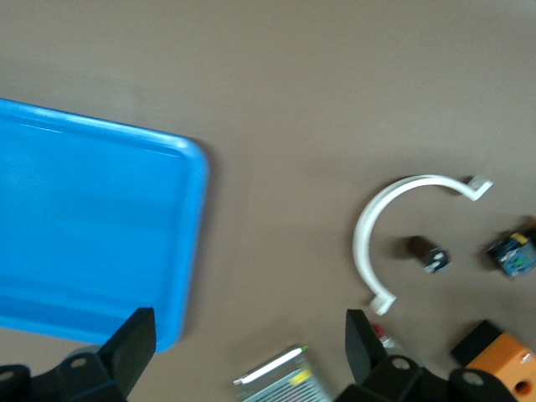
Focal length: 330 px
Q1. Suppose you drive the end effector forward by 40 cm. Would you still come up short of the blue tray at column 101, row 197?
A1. no

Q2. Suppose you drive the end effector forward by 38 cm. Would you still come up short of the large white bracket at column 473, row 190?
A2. no

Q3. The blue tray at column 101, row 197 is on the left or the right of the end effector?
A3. My answer: left.

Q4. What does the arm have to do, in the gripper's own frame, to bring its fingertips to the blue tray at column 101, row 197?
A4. It's 7.5 in left, 2.0 in up and 8.8 in forward in the gripper's frame.

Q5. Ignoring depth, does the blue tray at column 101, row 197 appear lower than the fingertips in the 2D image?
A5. No.

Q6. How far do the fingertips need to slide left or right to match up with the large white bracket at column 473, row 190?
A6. My estimate is 9.4 in right.

